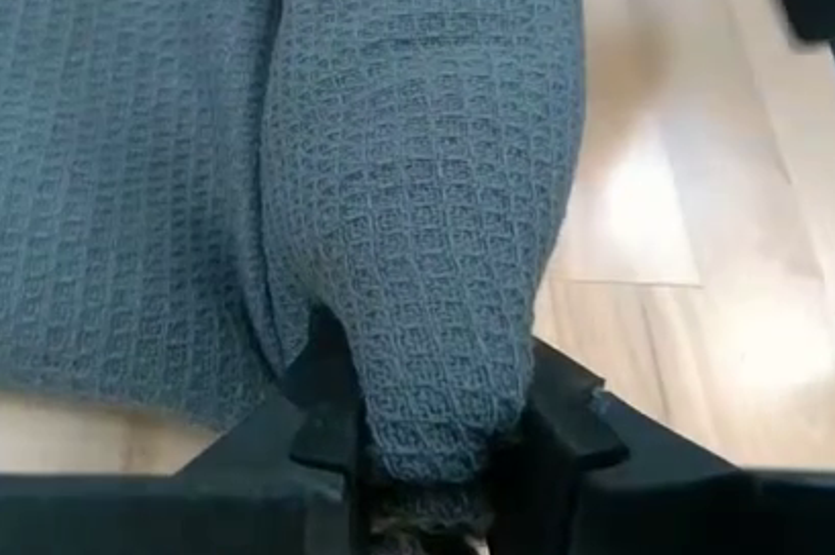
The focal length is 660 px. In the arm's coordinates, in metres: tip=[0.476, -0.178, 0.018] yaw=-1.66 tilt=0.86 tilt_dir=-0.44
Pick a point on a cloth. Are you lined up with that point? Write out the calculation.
Cloth: at (105, 125)
Spot straight below the gripper: (413, 349)
Error right in the picture ≈ -0.055 m
Error up in the picture ≈ 0.044 m
Picture right, in the arm's axes = (cos(yaw), sin(yaw)) = (cos(-1.66), sin(-1.66)) = (-0.089, -0.996)
Picture up, in the arm's axes = (-sin(yaw), cos(yaw)) = (0.996, -0.089)
Move = error right · picture right + error up · picture up = -0.055 · (-0.089, -0.996) + 0.044 · (0.996, -0.089) = (0.049, 0.051) m
Goal = tip + move = (0.476, -0.178) + (0.049, 0.051) = (0.525, -0.127) m
Distance to move = √(0.049² + 0.051²) = 0.071 m
Lined up (within 0.02 m)? 0.071 ≥ 0.02, so no
